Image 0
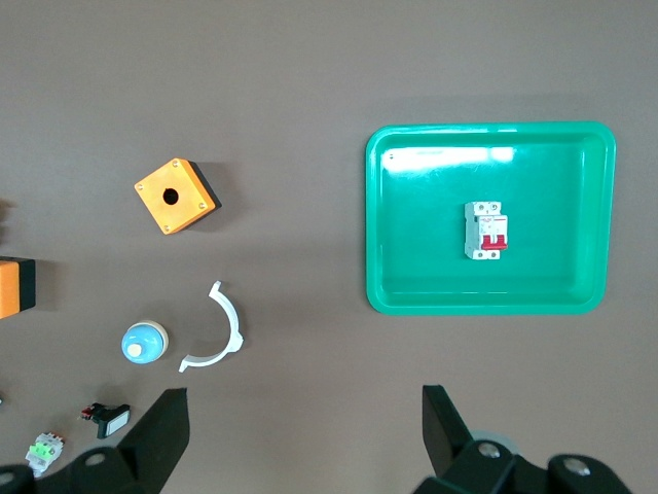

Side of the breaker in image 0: right.
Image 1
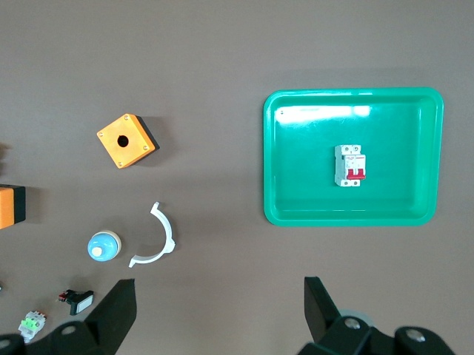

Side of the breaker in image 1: right.
